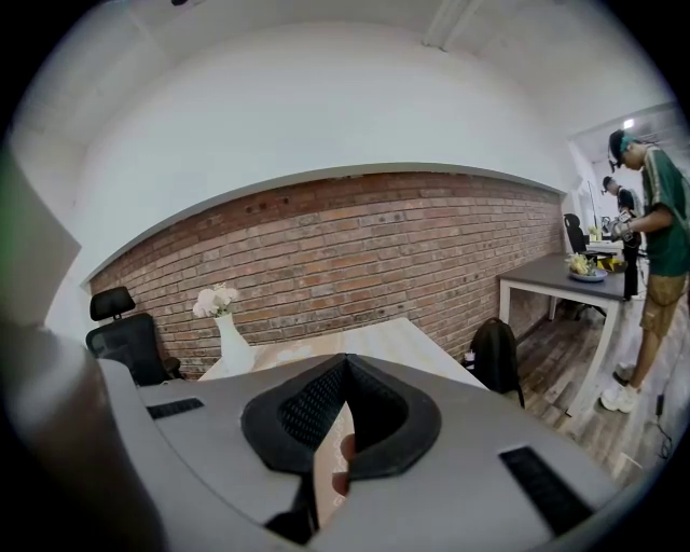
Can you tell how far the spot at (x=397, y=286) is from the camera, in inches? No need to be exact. ~33 in
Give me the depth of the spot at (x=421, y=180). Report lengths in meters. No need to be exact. ~0.80 m
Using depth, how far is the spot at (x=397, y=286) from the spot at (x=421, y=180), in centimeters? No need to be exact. ~61 cm
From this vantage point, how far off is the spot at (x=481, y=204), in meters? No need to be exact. ~0.86 m
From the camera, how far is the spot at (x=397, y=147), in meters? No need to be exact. ~0.64 m
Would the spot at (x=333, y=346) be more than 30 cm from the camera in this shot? Yes
